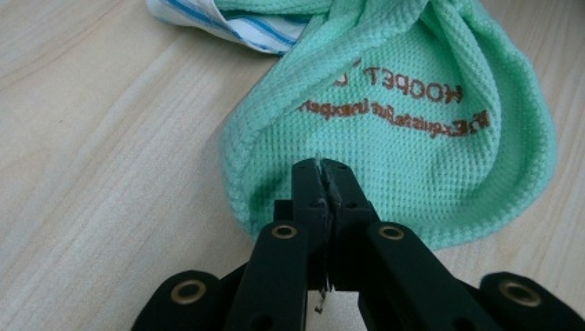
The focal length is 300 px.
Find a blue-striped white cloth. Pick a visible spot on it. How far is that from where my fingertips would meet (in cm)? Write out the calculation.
Where the fingertips would meet: at (318, 185), depth ≈ 11.4 cm
Blue-striped white cloth: at (235, 21), depth ≈ 12.5 cm
Forward = object depth − fingertip depth = 12.5 − 11.4 = 1.1 cm
Right of the fingertips ≈ -3.4 cm
Down from the fingertips ≈ -6.8 cm
Straight-line distance = √(forward² + right² + down²) = √(1.1² + (-3.4)² + (-6.8)²) = 7.7 cm
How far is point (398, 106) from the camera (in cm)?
12.7
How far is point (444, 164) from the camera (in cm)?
12.3
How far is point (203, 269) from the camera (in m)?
0.103
